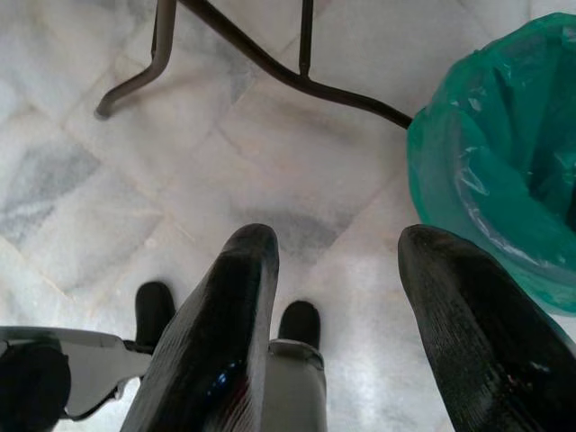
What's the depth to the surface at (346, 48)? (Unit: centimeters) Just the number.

68.8

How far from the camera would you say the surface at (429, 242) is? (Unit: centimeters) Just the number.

8.3

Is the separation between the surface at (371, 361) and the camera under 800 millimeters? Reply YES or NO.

YES

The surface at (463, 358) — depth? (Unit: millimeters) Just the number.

64

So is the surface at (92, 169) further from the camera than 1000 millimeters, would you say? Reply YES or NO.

NO

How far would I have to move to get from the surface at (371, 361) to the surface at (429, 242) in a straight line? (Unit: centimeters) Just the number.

58.9

